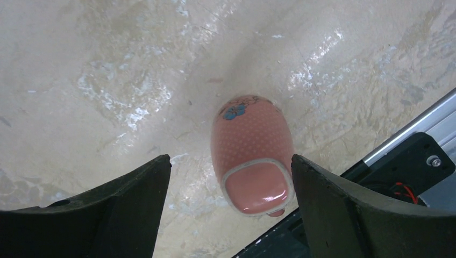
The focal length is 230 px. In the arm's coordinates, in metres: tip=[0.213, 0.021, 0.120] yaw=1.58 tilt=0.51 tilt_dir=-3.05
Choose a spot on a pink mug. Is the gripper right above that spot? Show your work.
Pink mug: at (252, 150)
Where the gripper would land: (231, 155)
Gap right in the image ≈ 0.016 m
Gap up in the image ≈ 0.004 m
Image right, in the arm's axes = (cos(yaw), sin(yaw)) = (cos(1.58), sin(1.58)) = (-0.009, 1.000)
Image up, in the arm's axes = (-sin(yaw), cos(yaw)) = (-1.000, -0.009)
Move = gap right × image right + gap up × image up = 0.016 × (-0.009, 1.000) + 0.004 × (-1.000, -0.009) = (-0.004, 0.016) m
Target = tip + move = (0.213, 0.021) + (-0.004, 0.016) = (0.209, 0.037) m
Distance to move = √((-0.004)² + 0.016²) = 0.016 m
Lined up (within 0.02 m)? 0.016 < 0.02, so yes
